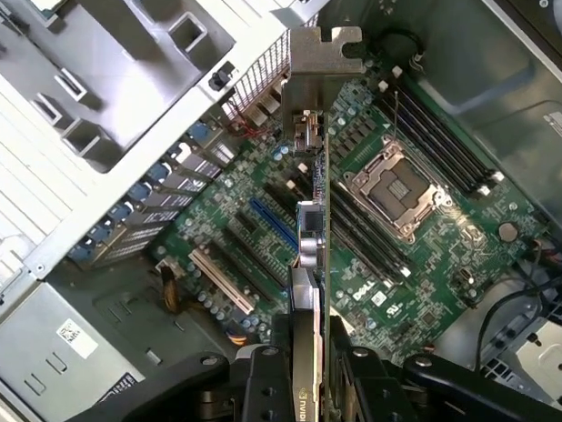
Taking depth into account, the socket at (399, 189) and the motherboard at (444, 267) are 3.7 inches apart.
The range from the camera to the motherboard at (444, 267) is 14.8 inches.
Relative to the camera, the surface at (483, 165) sits at a depth of 14.5 inches.
The camera's distance to the surface at (103, 214) comes out to 8.9 inches.
Along the camera's viewing axis, the socket at (399, 189) is 14.7 inches out.
The nearer to the camera, of the surface at (133, 105) and the surface at (235, 54), is the surface at (235, 54).
The distance separating the surface at (103, 214) and the surface at (496, 351) is roughly 16.4 inches.
